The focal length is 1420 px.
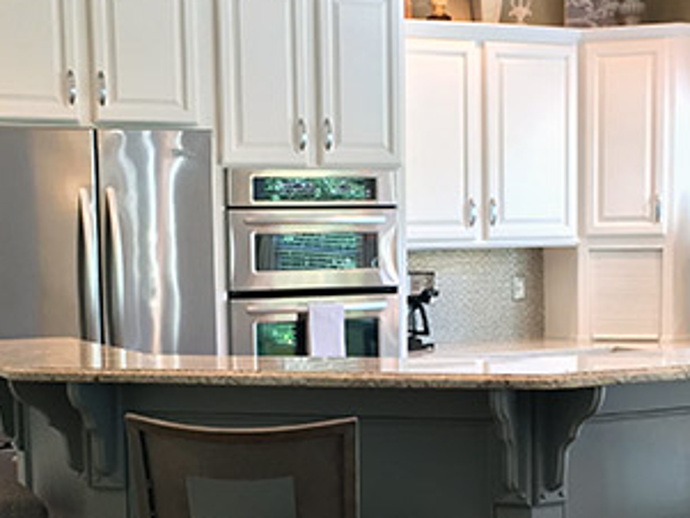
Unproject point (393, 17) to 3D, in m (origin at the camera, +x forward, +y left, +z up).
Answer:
(5.54, -0.19, 0.92)

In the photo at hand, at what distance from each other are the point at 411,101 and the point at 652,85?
1.06 m

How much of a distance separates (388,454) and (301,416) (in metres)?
0.20

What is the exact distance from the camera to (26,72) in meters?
4.91

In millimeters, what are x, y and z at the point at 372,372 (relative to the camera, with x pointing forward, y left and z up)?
(2819, -55, -226)

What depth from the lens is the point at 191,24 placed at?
5.17 m

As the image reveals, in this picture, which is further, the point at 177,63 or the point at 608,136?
the point at 608,136

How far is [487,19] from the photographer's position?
6106mm

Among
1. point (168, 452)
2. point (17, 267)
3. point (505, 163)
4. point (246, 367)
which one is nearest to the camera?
point (168, 452)

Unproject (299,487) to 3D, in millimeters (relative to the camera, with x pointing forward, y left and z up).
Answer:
(2466, 81, -400)

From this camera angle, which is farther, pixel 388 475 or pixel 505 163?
pixel 505 163

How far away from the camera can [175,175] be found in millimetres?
5076

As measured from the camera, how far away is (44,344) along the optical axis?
3.58 m

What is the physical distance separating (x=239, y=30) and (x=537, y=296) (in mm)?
2010

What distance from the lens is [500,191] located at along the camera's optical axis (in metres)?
6.01

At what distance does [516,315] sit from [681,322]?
762 mm

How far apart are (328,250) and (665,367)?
266 centimetres

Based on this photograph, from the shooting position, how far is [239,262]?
5.20 metres

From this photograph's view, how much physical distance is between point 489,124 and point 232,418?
125 inches

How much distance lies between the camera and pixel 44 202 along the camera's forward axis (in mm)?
4858

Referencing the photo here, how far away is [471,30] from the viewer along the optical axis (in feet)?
19.6

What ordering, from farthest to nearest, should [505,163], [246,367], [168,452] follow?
[505,163]
[246,367]
[168,452]
